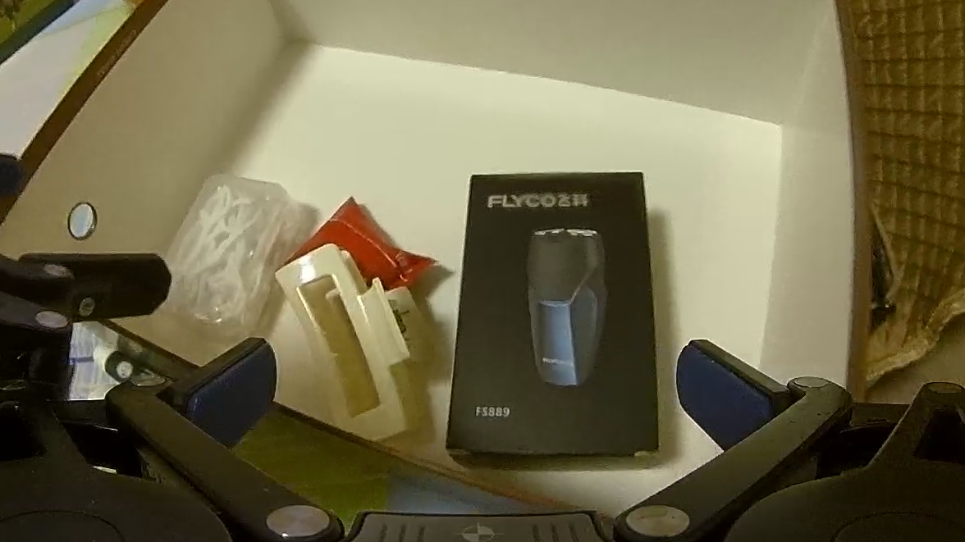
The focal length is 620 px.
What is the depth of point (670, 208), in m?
0.305
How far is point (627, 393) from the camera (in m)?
0.213
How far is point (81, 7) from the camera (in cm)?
50.4
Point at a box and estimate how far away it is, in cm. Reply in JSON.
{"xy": [553, 372], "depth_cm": 22.1}
